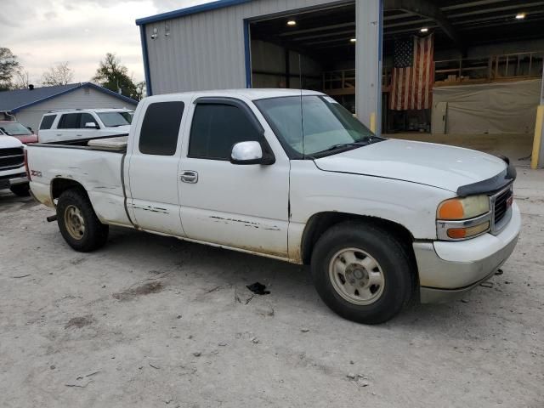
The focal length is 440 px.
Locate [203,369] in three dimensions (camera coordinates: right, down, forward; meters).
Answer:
(-0.47, 1.14, 3.03)

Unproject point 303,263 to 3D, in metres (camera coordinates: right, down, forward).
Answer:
(0.27, 0.51, 3.79)

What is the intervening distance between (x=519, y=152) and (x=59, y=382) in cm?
1339

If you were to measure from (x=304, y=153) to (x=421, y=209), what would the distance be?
1.10m

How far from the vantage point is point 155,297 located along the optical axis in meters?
4.23

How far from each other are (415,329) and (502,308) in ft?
2.78

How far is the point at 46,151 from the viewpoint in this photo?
564 cm

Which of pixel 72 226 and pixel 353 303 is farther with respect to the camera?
pixel 72 226

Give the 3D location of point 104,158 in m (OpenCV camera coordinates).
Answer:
(-1.88, -0.51, 4.94)

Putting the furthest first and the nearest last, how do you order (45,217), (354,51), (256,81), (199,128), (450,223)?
(354,51)
(256,81)
(45,217)
(199,128)
(450,223)

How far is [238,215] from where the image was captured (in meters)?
3.96

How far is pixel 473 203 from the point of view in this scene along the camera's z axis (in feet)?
10.1

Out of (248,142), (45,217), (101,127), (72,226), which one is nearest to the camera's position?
(248,142)

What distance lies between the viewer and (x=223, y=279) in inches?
180

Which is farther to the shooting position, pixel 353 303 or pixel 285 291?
pixel 285 291

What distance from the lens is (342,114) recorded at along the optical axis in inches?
182

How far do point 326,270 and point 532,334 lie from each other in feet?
5.16

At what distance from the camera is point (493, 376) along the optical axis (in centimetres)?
281

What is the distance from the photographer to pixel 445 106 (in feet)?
63.6

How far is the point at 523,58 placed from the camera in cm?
2108

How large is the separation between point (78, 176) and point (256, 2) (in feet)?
30.3

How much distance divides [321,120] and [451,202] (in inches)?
65.5

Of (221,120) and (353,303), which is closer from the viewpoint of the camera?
(353,303)
